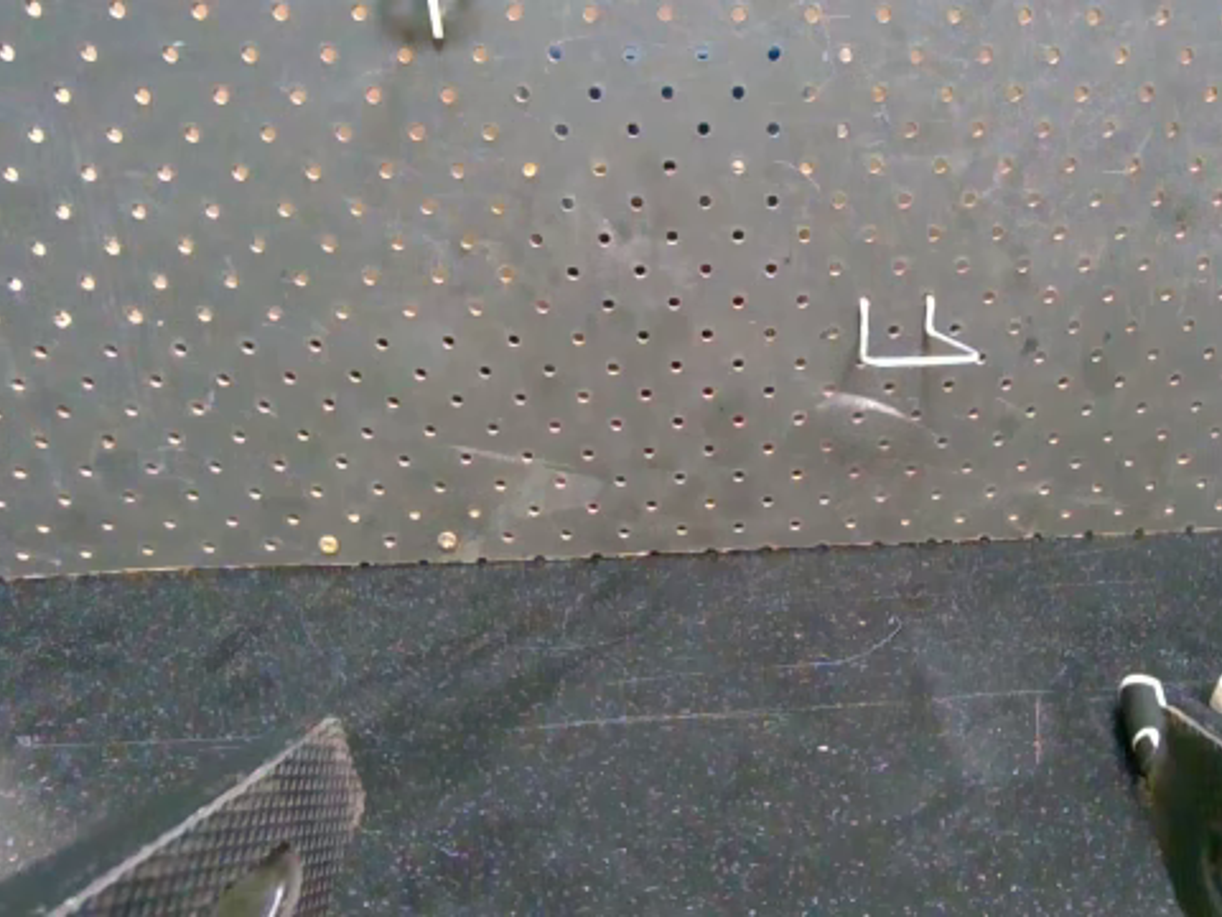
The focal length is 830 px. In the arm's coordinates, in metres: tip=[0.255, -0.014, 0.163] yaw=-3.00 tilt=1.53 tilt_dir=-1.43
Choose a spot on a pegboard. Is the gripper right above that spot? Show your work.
Pegboard: at (395, 291)
Spot straight below the gripper: below the picture
Error right in the picture ≈ -0.145 m
Error up in the picture ≈ 0.235 m
Picture right, in the arm's axes = (cos(yaw), sin(yaw)) = (cos(-3.00), sin(-3.00)) = (-0.990, -0.141)
Picture up, in the arm's axes = (-sin(yaw), cos(yaw)) = (0.141, -0.990)
Move = error right × picture right + error up × picture up = -0.145 × (-0.990, -0.141) + 0.235 × (0.141, -0.990) = (0.177, -0.212) m
Target = tip + move = (0.255, -0.014) + (0.177, -0.212) = (0.432, -0.226) m
Distance to move = √(0.177² + (-0.212)²) = 0.276 m
Lined up (within 0.02 m)? 0.276 ≥ 0.02, so no
